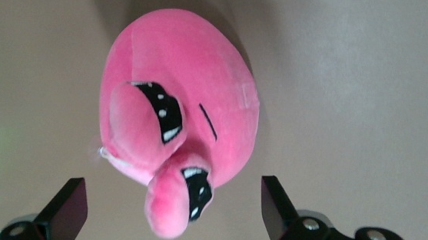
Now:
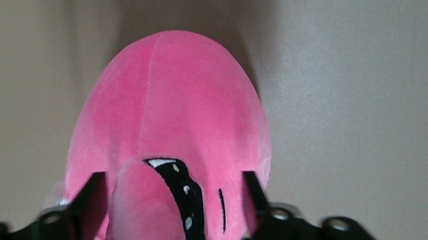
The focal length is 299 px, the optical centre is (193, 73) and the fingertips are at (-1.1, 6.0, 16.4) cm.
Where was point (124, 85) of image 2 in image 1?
[118, 55]
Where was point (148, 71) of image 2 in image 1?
[131, 40]
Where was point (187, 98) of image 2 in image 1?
[160, 47]
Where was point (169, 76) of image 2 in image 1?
[145, 37]
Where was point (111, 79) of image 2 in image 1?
[111, 55]
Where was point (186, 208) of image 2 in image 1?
[159, 105]
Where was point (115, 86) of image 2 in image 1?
[114, 58]
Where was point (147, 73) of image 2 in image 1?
[131, 41]
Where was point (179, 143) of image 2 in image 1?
[157, 75]
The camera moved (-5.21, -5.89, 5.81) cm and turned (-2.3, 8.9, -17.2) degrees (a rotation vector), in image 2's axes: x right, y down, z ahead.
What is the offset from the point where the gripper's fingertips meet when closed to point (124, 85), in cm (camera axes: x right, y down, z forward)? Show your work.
Same point in image 1: (118, 55)
Lens distortion: small
With the camera's turn undone = (118, 55) rotated by (2.3, -8.9, 17.2) degrees = (78, 12)
Shift in y = 12 - 85 = -73 px
Pixels from centre = 12 - 73 = -61 px
Depth = (focal length * move down - pixels from centre * move ahead) / shift = (299 * (-5.89) - (-61) * 5.81) / (-73) = (-1761.11 - (-354.41)) / (-73) = -1406.7 / (-73) = 19.3 cm
Right of the camera = (x - centre x) * depth / focal length = (124 - 193) * 19.3 / 299 = -4.5 cm
Down from the camera = (y - centre y) * depth / focal length = (85 - 73) * 19.3 / 299 = 0.8 cm
From the fingertips = (right, down, depth) - fingertips = (-4.5, 0.8, 19.3) - (-1.1, 6.0, 16.4) = (-3.4, -5.2, 2.9) cm
If I closed now, would that point be between the fingertips? no
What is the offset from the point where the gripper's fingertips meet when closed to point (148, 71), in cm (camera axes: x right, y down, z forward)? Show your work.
Same point in image 1: (131, 40)
Lens distortion: small
With the camera's turn undone = (131, 40) rotated by (2.3, -8.9, 17.2) degrees = (96, 1)
Shift in y = 1 - 71 = -70 px
Pixels from centre = 1 - 73 = -72 px
Depth = (focal length * move down - pixels from centre * move ahead) / shift = (299 * (-5.89) - (-72) * 5.81) / (-70) = (-1761.11 - (-418.32)) / (-70) = -1342.79 / (-70) = 19.2 cm
Right of the camera = (x - centre x) * depth / focal length = (148 - 193) * 19.2 / 299 = -2.9 cm
Down from the camera = (y - centre y) * depth / focal length = (71 - 73) * 19.2 / 299 = -0.1 cm
From the fingertips = (right, down, depth) - fingertips = (-2.9, -0.1, 19.2) - (-1.1, 6.0, 16.4) = (-1.8, -6.1, 2.8) cm
If I closed now, would that point be between the fingertips? no
